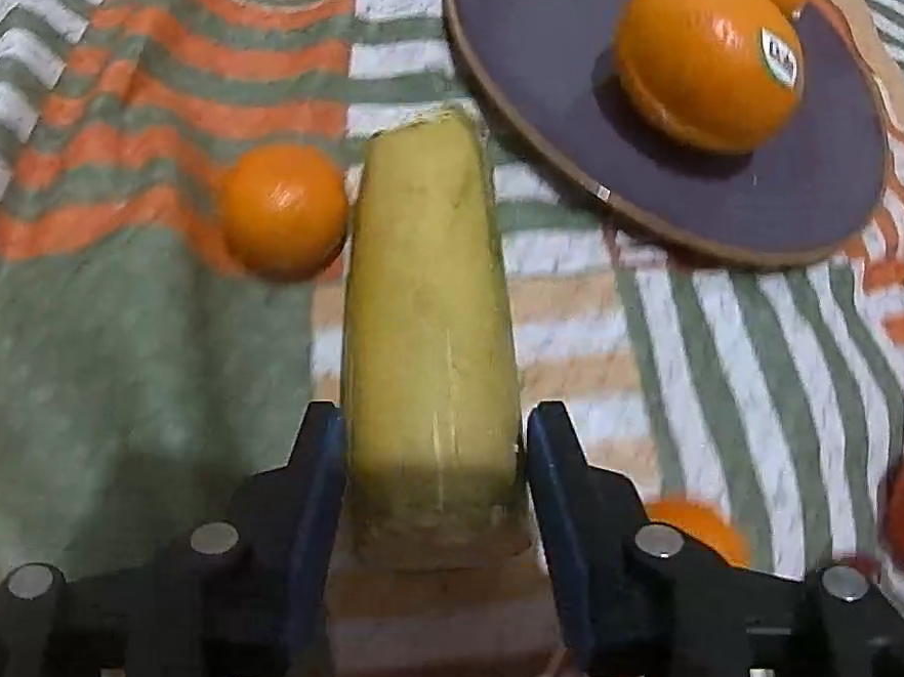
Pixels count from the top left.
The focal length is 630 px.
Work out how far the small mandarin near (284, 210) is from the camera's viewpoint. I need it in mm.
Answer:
The small mandarin near (284, 210) sits about 151 mm away.
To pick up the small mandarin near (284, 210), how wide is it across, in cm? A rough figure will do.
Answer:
Something like 3 cm.
